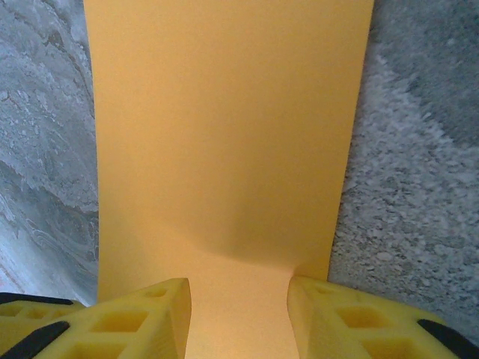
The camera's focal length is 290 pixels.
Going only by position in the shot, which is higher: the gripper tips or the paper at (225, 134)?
the paper at (225, 134)
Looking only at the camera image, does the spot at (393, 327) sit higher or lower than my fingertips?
lower
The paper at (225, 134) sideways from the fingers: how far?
0.2 in left
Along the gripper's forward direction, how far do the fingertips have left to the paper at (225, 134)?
0.6 in
